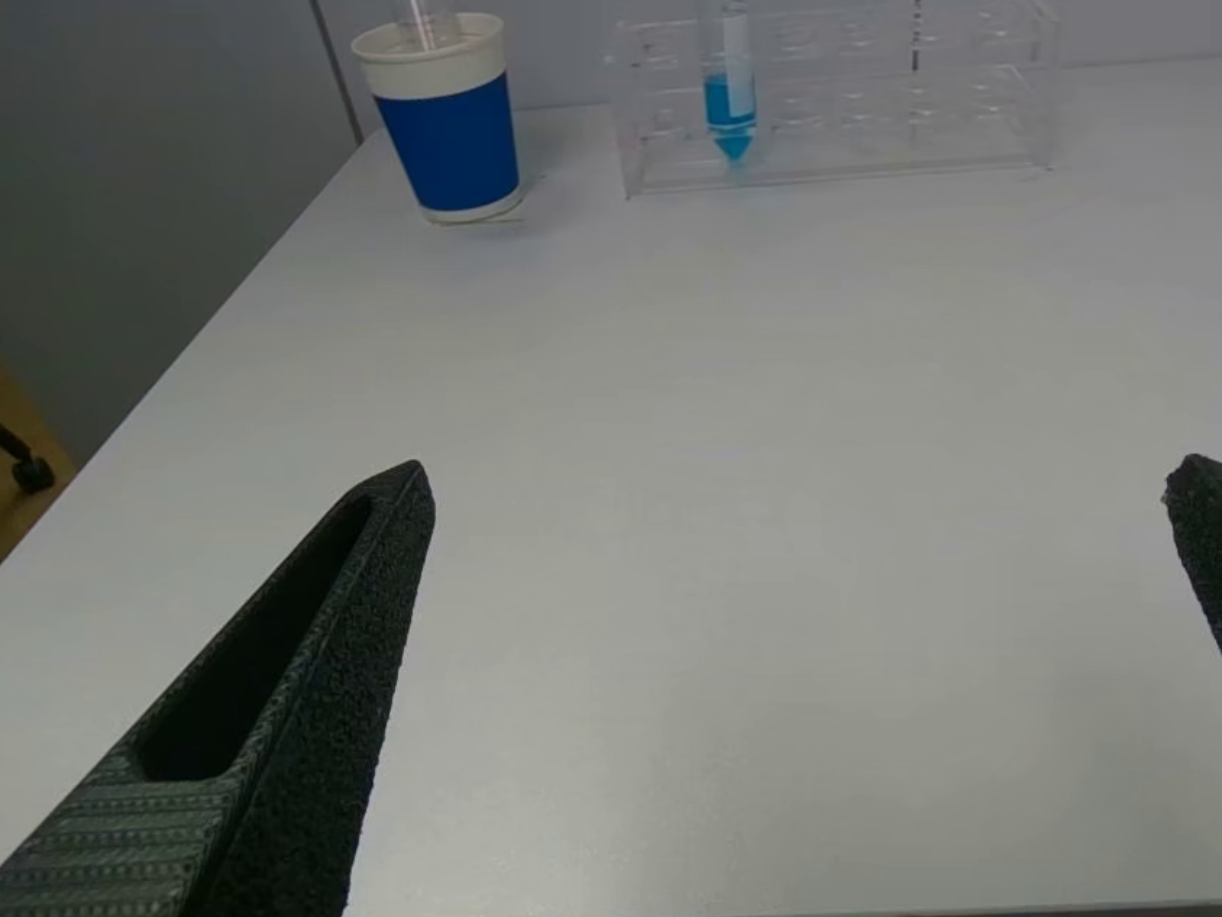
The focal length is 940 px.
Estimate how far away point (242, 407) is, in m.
0.394
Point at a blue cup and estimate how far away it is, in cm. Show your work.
Pixel: (446, 123)
Opposite edges: (381, 118), (510, 103)
Size in the image = sqrt((510 - 381)**2 + (118 - 103)**2) = 130 px
Actual size ~ 6.8 cm
Depth = focal length * actual size / size in the image = 940 * 6.8 / 130 = 49.2 cm
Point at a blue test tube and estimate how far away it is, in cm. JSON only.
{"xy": [730, 87], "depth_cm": 51.0}
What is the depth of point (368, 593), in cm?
10.0
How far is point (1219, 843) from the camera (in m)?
0.216
